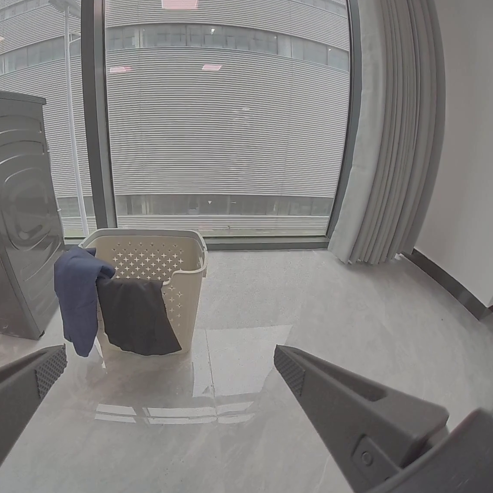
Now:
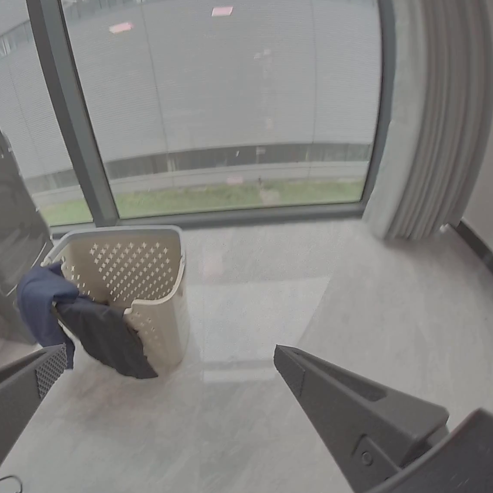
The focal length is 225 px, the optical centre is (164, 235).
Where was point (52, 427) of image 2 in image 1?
[61, 418]
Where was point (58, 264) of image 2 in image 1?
[92, 250]
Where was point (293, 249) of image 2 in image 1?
[272, 270]
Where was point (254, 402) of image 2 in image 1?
[257, 381]
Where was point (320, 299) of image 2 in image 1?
[298, 305]
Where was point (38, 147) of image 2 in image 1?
[54, 161]
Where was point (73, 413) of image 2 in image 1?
[85, 402]
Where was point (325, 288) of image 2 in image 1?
[302, 297]
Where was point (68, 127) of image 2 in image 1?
[93, 146]
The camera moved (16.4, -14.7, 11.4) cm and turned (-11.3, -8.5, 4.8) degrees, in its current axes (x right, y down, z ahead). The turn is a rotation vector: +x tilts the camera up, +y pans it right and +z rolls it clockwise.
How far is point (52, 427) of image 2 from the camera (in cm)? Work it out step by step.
Match in image 1: (61, 418)
Lens distortion: too large to triangulate
Depth by eye: about 48.9 cm
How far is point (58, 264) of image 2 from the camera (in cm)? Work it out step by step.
Match in image 1: (92, 250)
Lens distortion: too large to triangulate
Depth by eye: about 55.0 cm
